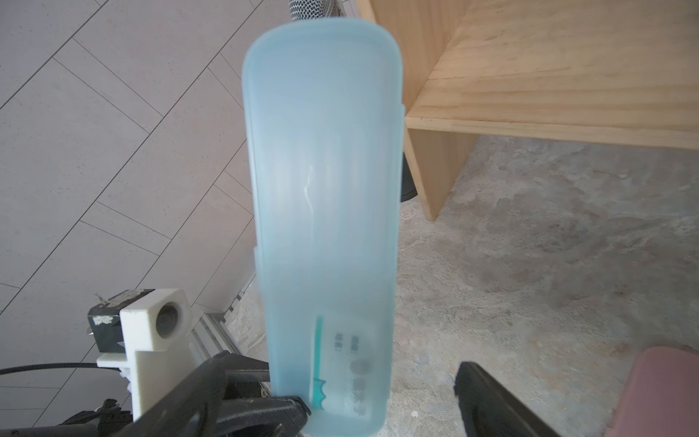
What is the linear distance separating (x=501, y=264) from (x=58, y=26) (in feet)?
2.274

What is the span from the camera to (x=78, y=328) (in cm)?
45.1

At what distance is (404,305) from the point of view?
1.301 ft

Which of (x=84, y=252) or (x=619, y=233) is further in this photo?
(x=84, y=252)

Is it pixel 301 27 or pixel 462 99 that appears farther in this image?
pixel 462 99

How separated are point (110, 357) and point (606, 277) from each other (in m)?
0.496

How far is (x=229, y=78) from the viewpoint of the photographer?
0.501 metres

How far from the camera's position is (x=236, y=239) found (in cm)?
62.3

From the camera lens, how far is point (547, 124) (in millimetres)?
192

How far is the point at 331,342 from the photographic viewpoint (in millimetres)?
147

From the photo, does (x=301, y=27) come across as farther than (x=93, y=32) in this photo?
No

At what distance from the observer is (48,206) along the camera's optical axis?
38.1 cm

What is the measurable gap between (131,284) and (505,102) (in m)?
0.660

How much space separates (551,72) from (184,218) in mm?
609

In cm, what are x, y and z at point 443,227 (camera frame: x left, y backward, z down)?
(-17.9, -42.1, -0.4)

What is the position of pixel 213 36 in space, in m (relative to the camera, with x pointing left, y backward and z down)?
(0.237, -0.461, -0.340)

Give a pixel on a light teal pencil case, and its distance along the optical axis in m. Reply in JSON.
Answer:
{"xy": [325, 207], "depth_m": 0.126}

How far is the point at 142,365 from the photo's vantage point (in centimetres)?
16.4
